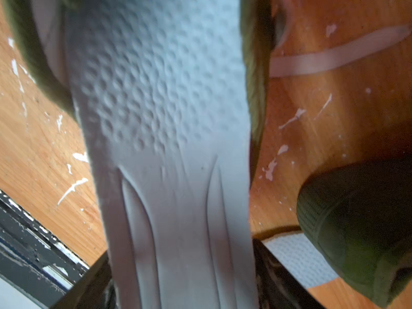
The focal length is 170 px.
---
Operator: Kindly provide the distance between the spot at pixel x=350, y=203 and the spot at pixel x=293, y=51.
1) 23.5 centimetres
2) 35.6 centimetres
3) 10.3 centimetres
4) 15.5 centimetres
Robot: 3) 10.3 centimetres
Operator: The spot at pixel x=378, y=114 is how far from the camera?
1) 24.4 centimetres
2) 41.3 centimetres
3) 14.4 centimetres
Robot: 3) 14.4 centimetres
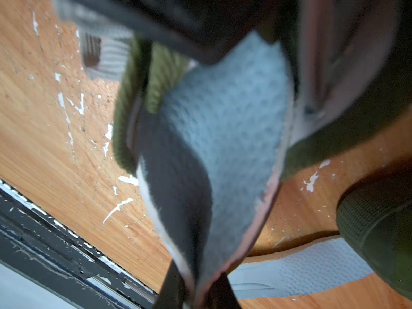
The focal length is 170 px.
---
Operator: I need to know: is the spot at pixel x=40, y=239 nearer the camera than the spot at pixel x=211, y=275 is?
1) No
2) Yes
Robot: 1) No
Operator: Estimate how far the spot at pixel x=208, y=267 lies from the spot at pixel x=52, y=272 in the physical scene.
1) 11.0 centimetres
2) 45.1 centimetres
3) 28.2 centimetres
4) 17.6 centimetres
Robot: 3) 28.2 centimetres
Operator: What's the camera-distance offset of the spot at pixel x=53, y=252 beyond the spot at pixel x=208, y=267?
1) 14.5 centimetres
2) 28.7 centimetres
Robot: 1) 14.5 centimetres
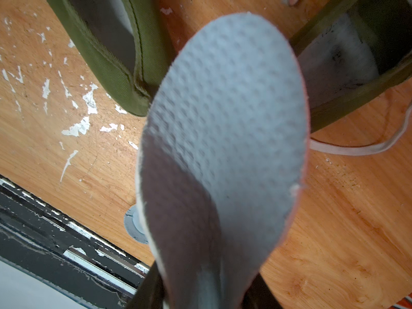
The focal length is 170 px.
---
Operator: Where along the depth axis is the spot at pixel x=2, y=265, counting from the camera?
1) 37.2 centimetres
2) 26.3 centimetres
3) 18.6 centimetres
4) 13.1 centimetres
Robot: 2) 26.3 centimetres
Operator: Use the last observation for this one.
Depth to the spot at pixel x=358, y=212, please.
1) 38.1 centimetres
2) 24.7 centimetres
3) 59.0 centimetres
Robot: 2) 24.7 centimetres
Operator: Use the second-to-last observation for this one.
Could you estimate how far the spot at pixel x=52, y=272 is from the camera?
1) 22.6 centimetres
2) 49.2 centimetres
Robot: 1) 22.6 centimetres
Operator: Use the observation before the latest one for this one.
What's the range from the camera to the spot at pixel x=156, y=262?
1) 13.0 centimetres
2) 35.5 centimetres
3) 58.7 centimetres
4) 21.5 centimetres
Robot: 4) 21.5 centimetres
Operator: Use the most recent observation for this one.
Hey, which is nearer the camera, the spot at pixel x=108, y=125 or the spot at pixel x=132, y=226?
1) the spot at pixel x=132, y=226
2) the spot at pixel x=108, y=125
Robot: 2) the spot at pixel x=108, y=125
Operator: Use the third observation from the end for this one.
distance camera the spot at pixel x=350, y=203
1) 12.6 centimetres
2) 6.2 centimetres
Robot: 1) 12.6 centimetres
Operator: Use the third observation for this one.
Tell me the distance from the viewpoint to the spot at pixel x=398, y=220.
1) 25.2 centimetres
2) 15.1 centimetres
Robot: 1) 25.2 centimetres
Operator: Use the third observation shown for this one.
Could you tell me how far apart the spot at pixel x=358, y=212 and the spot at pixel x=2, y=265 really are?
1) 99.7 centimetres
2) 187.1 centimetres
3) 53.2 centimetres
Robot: 3) 53.2 centimetres
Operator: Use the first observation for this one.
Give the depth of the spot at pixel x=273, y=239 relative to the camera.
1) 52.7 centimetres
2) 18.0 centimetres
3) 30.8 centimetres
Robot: 2) 18.0 centimetres
